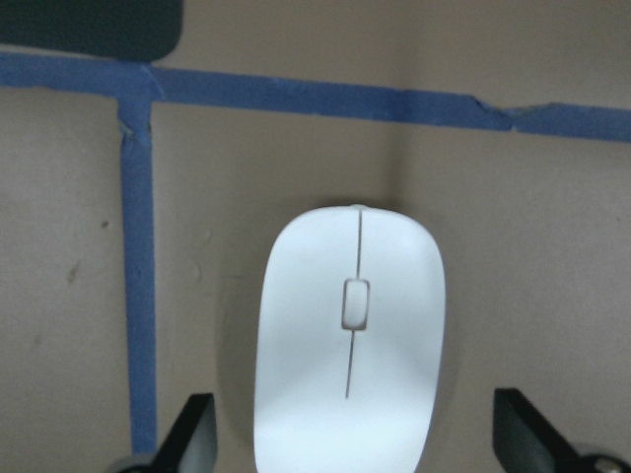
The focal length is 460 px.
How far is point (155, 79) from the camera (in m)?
0.138
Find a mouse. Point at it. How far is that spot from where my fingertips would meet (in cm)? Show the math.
Where the fingertips would meet: pixel (351, 401), depth ≈ 16.0 cm
Mouse: pixel (349, 347), depth ≈ 14.5 cm
Forward = object depth − fingertip depth = 14.5 − 16.0 = -1.5 cm
Right of the fingertips ≈ -0.2 cm
Down from the fingertips ≈ -2.3 cm
Total distance = √(forward² + right² + down²) = √((-1.5)² + (-0.2)² + (-2.3)²) = 2.8 cm
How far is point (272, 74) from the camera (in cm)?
13.8
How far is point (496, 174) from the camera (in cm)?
14.7
